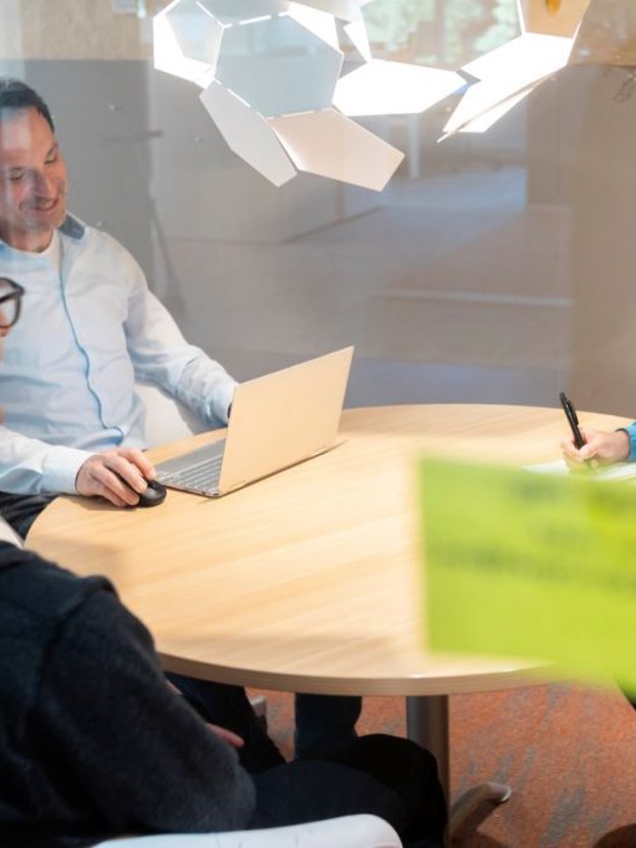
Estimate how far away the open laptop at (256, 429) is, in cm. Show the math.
Edges: (156, 473), (346, 390)
Physical size ≈ 28.8 cm
Apparent size = √((346 − 156)² + (473 − 390)²) = 207 px
Focal length ≈ 1270 px
Depth = focal length × physical size / apparent size = 1270 × 28.8 / 207 = 176.7 cm
